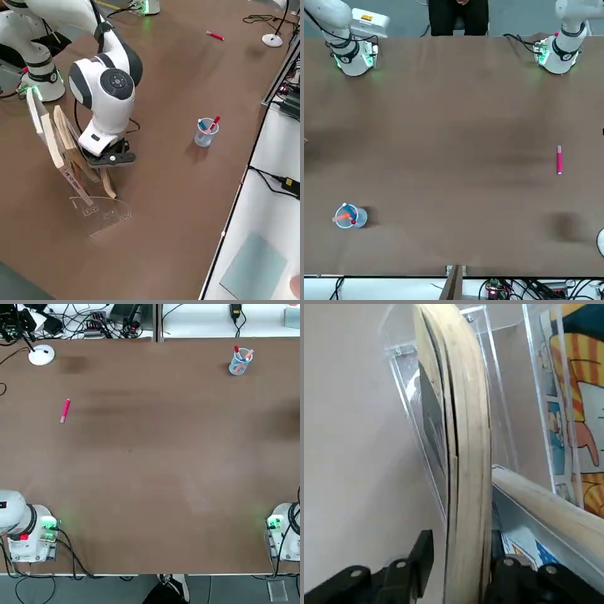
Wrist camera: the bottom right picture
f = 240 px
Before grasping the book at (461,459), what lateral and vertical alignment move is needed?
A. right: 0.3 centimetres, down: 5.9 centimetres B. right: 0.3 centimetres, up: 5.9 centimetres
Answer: B.
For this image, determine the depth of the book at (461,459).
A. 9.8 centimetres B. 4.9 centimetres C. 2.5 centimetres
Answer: A.
